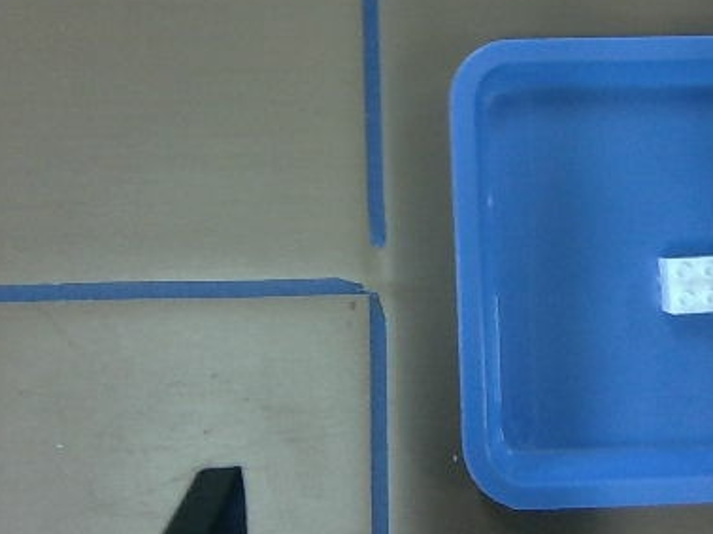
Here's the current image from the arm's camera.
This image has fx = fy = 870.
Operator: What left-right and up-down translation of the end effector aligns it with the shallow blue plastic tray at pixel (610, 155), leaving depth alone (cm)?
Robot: 8.3 cm to the right / 1.8 cm up
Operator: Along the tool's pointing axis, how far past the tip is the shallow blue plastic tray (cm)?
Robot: about 38.0 cm
